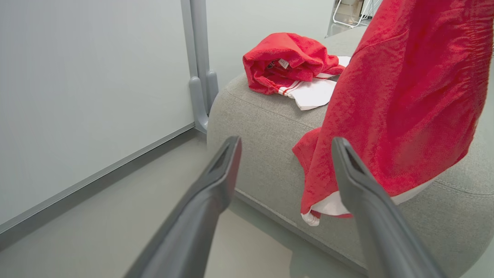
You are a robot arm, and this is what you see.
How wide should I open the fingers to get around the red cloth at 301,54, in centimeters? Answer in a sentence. The real width of the red cloth at 301,54 is roughly 9.7 centimetres.
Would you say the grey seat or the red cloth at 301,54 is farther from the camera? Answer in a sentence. Of the grey seat and the red cloth at 301,54, the one farther from the camera is the red cloth.
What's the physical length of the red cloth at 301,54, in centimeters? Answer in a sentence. From one end to the other, the red cloth at 301,54 is roughly 16.6 centimetres.
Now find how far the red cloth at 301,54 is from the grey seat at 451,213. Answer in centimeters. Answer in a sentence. The grey seat at 451,213 and the red cloth at 301,54 are 34.0 centimetres apart.
